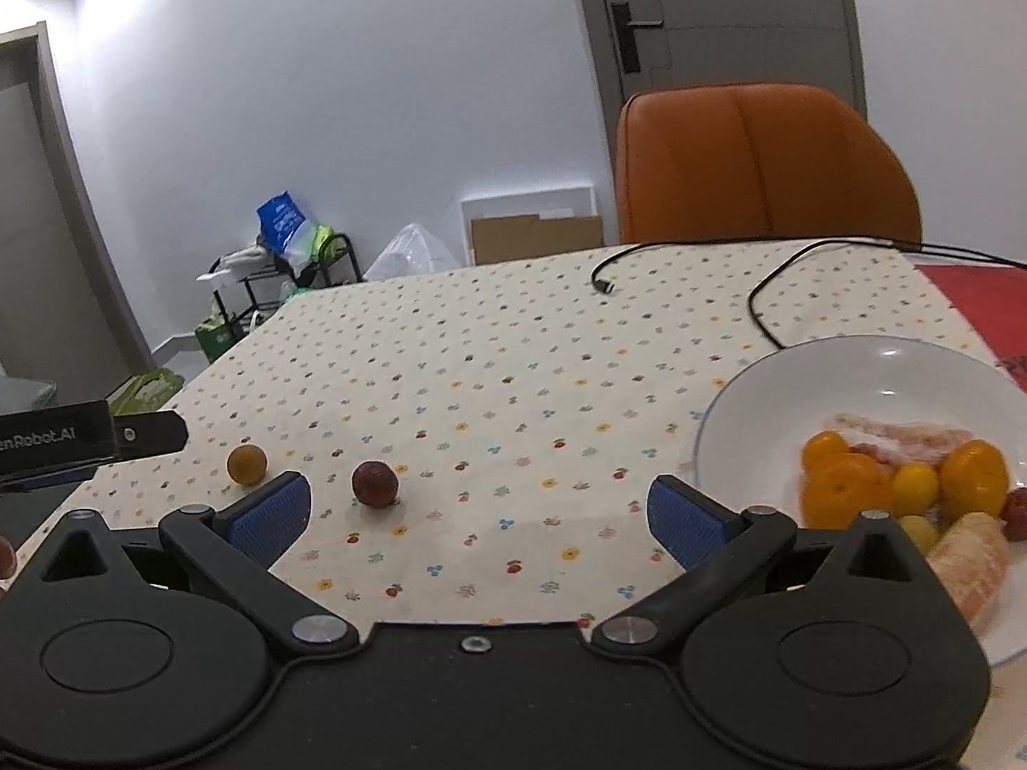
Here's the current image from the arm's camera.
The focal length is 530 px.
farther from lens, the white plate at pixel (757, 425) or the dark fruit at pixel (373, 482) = The dark fruit
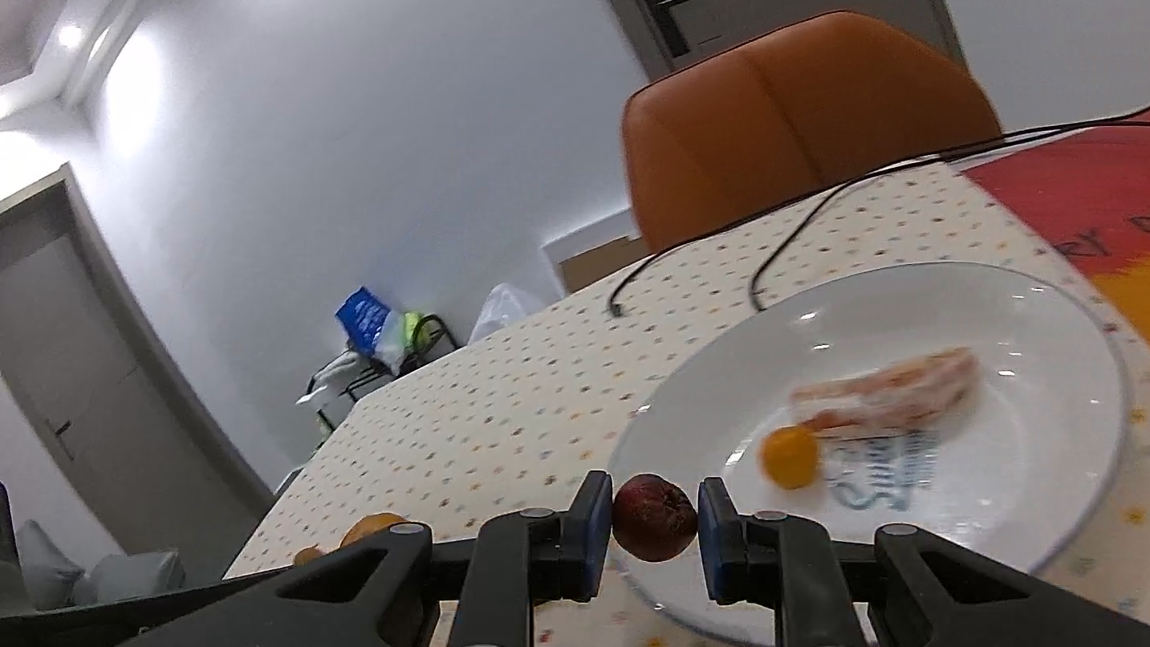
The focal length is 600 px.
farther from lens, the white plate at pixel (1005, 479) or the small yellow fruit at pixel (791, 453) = The small yellow fruit
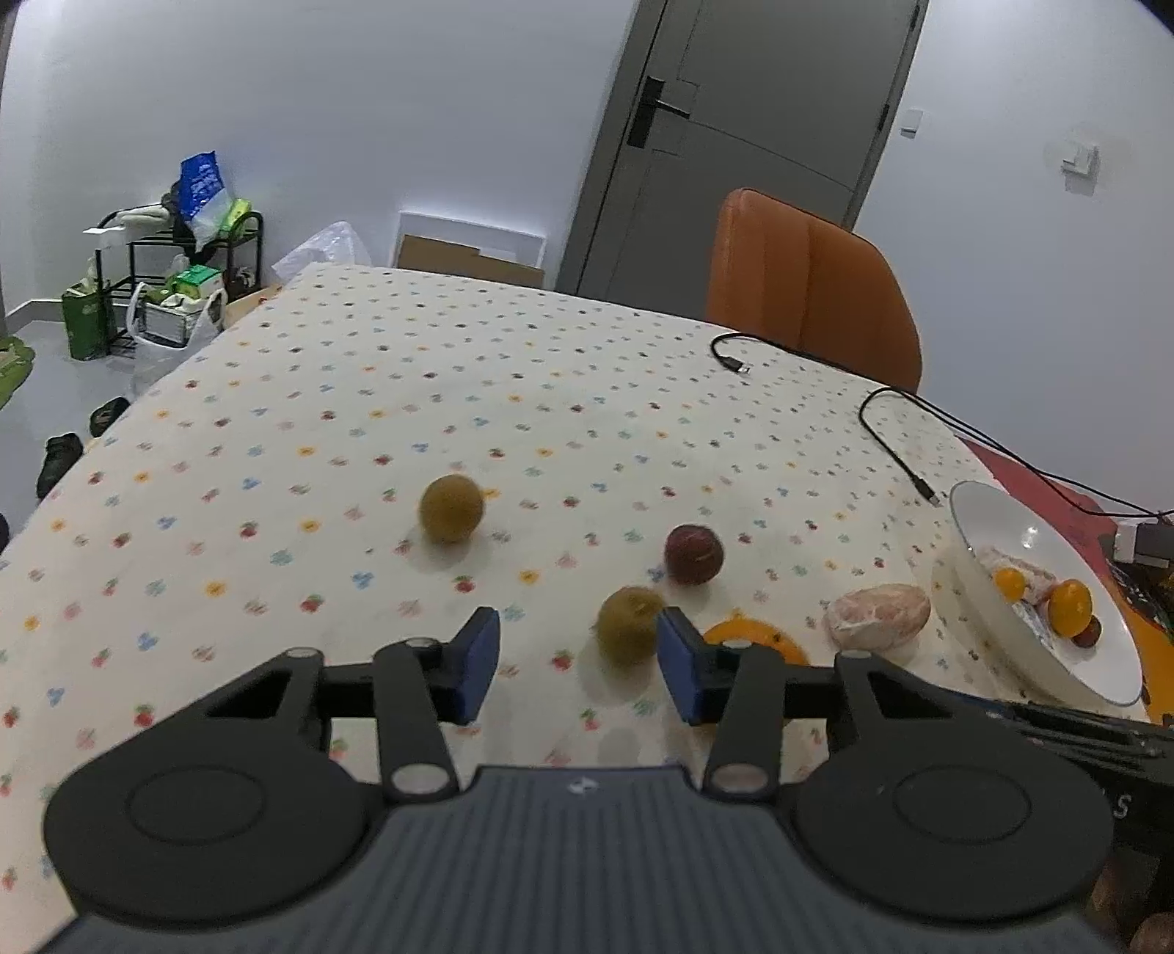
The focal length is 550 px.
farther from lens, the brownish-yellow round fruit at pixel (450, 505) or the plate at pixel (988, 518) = The plate
